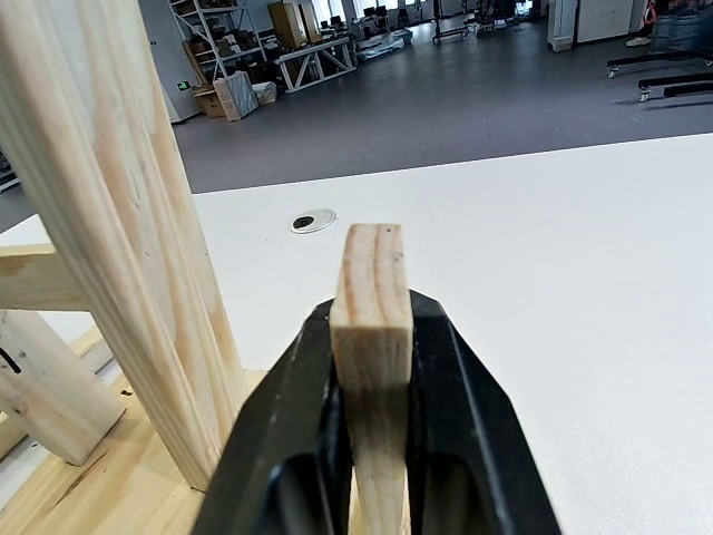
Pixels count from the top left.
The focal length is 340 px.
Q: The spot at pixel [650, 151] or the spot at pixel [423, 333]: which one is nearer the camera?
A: the spot at pixel [423, 333]
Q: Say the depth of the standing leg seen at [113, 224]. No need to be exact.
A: approximately 9 cm
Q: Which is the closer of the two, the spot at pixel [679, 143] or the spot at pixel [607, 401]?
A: the spot at pixel [607, 401]
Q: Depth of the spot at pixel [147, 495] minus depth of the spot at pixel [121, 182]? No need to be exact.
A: approximately 9 cm
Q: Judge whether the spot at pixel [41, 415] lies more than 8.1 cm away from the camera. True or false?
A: true
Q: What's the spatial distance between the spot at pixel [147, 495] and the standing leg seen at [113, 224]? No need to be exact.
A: approximately 16 cm
